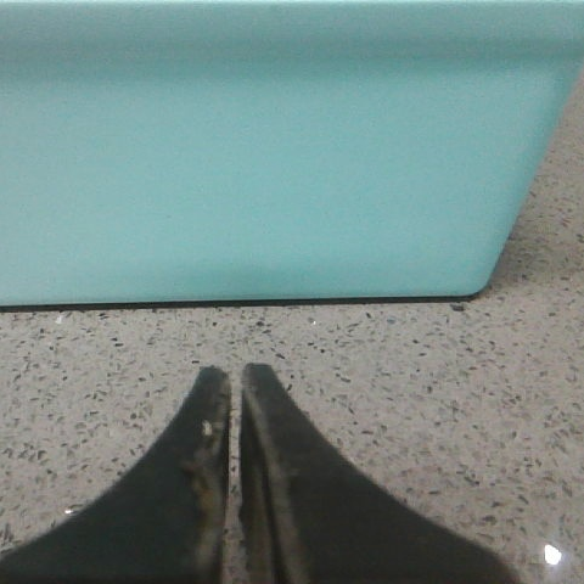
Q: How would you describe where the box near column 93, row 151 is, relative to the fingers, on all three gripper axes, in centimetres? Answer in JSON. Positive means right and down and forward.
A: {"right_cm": -3.9, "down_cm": -4.3, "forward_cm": 7.7}
